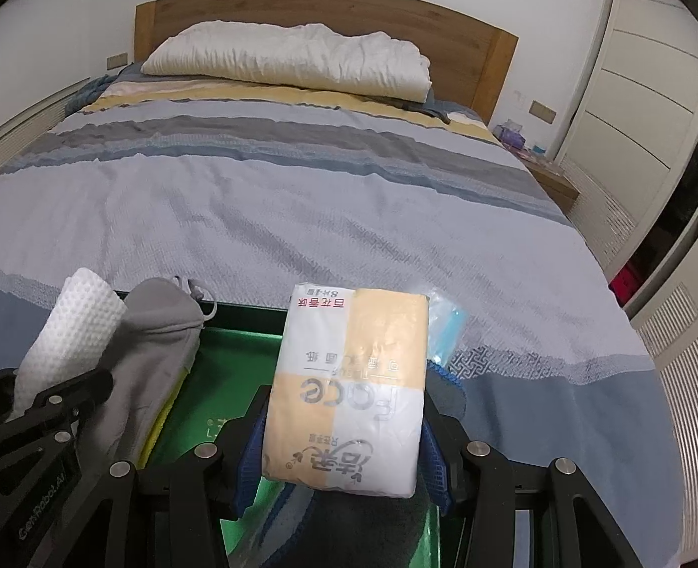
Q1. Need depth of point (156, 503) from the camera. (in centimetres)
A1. 5.6

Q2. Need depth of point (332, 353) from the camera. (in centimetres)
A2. 10.3

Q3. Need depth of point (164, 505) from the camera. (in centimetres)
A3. 5.7

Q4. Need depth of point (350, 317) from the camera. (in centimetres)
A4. 11.0

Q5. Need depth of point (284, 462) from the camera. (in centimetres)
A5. 8.9

